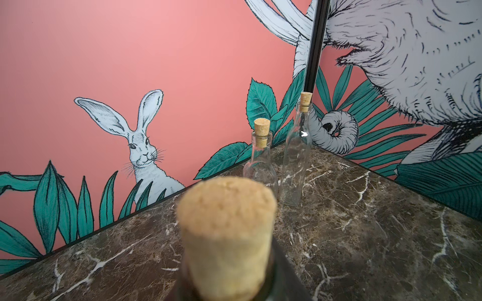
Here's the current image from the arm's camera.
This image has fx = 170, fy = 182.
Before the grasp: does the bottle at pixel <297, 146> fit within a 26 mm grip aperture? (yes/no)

No.

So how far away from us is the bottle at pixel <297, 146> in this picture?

Around 371 mm.

